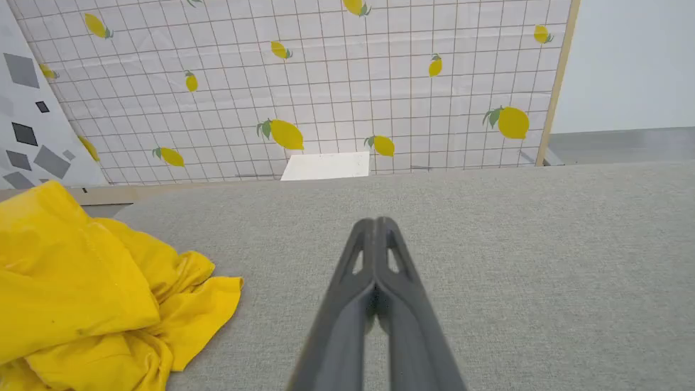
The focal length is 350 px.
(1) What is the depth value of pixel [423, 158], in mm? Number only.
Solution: 966
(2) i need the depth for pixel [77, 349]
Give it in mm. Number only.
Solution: 205
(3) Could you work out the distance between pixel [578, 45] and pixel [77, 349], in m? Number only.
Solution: 1.202
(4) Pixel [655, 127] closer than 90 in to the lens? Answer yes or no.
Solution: yes
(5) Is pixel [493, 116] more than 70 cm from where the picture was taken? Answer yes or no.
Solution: yes
